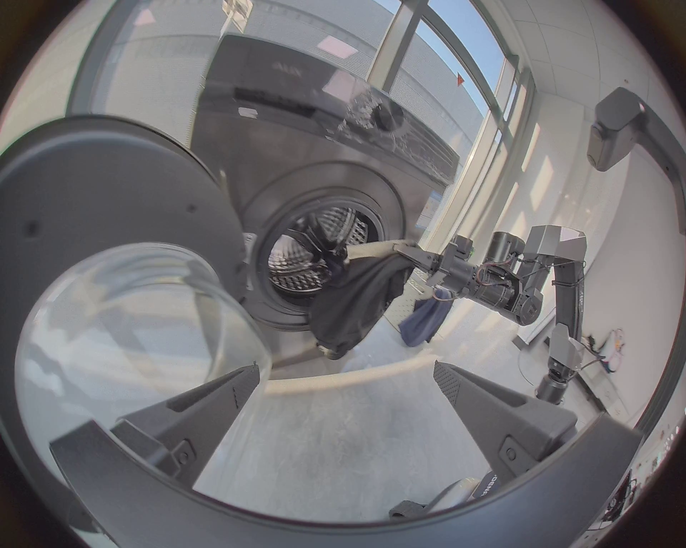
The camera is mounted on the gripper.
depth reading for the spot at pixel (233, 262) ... 239 millimeters.
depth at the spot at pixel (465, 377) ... 72 millimeters.
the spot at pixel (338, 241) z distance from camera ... 800 millimeters.
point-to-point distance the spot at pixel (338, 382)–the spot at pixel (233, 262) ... 627 millimeters.
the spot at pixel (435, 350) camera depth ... 967 millimeters.
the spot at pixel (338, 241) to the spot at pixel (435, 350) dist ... 832 millimeters.
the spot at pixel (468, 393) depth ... 65 millimeters.
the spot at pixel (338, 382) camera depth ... 660 millimeters.
